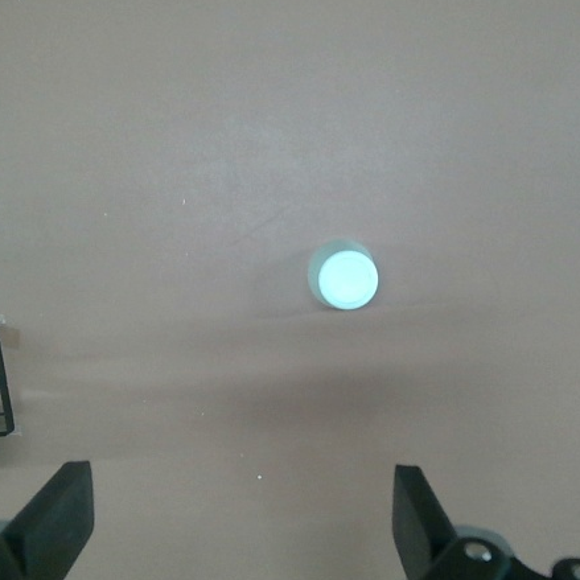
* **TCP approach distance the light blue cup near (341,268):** 13 in.
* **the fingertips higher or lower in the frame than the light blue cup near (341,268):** Lower.
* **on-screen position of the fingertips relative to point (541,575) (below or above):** Above.
